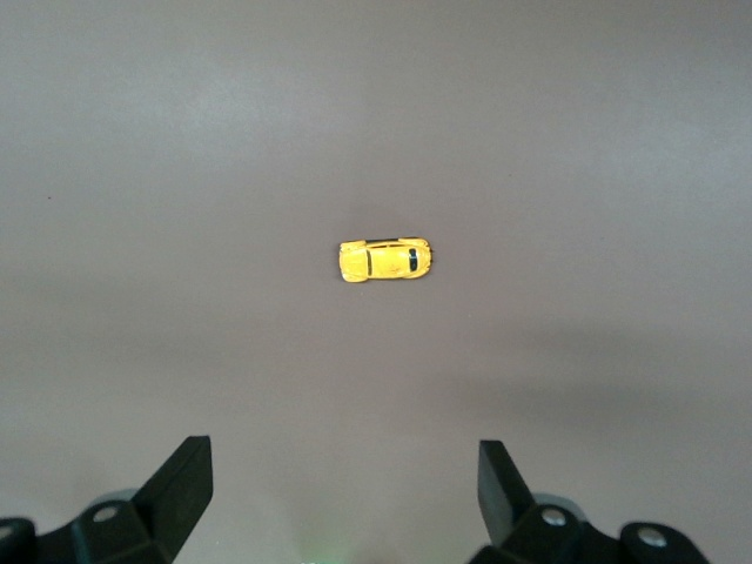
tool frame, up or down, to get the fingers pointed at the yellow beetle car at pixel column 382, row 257 up
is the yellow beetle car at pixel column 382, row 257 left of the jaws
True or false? false
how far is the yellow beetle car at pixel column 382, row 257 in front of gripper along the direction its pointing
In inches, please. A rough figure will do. 14
